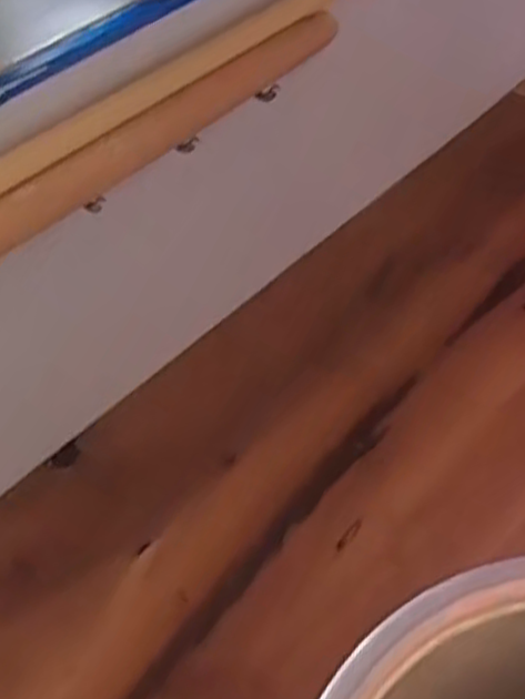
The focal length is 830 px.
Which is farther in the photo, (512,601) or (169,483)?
(169,483)

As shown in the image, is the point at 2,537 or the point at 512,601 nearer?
the point at 512,601

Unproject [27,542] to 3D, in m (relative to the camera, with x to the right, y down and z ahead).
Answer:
(-0.173, 0.141, 0.627)

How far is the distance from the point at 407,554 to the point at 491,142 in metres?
0.44

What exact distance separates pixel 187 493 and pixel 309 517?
11.1 cm

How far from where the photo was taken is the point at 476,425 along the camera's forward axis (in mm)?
646

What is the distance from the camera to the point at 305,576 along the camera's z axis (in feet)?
1.90

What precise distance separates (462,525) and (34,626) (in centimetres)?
30.5

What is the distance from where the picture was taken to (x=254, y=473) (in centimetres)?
65.7

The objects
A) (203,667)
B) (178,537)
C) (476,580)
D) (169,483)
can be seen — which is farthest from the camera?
(169,483)

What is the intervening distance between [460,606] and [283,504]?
0.19m

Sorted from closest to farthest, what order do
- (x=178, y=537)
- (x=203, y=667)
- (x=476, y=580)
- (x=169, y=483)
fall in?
(x=476, y=580)
(x=203, y=667)
(x=178, y=537)
(x=169, y=483)

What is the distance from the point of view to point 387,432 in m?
0.65

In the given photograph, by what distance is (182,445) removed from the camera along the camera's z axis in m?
0.68

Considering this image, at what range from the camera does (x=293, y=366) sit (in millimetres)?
693

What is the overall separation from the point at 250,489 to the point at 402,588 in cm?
13.8

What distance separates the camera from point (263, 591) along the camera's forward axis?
0.58 metres

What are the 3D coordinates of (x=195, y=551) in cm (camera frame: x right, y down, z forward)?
(-4.7, 14.2, 59.8)

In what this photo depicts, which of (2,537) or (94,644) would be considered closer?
(94,644)

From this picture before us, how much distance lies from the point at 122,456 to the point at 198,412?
0.07 metres

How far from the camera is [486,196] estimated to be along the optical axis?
78.1 cm

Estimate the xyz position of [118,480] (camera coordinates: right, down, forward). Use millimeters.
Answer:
(-113, 102, 664)

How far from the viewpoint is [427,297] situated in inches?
29.35
